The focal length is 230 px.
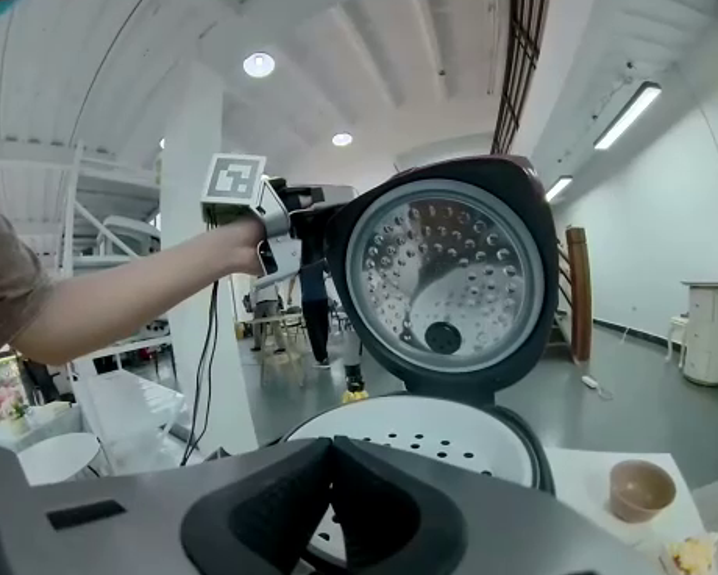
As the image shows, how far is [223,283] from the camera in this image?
3.598ft

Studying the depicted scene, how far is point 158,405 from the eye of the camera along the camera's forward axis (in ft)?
3.167

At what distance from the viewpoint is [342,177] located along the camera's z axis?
7.452 metres

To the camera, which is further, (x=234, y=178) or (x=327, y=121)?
(x=327, y=121)

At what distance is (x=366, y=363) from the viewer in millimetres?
2905

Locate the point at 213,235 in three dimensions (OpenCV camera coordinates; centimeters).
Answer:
(-16.2, -6.3, 23.7)

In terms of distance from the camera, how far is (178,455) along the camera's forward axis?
1.143 metres

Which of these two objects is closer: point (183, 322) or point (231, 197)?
point (231, 197)

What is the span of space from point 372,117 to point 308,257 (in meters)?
8.425

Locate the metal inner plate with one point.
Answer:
(444, 274)

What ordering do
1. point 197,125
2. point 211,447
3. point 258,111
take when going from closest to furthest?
point 211,447 → point 197,125 → point 258,111

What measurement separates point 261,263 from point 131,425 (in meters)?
1.236

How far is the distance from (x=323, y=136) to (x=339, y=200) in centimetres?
852.3

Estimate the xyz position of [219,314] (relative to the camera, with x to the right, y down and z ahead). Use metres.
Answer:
(-0.691, 0.121, 1.046)

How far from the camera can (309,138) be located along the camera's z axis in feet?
23.233

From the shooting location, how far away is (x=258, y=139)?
6.362 metres

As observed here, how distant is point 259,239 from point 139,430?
1.224 metres

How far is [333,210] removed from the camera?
0.299 meters
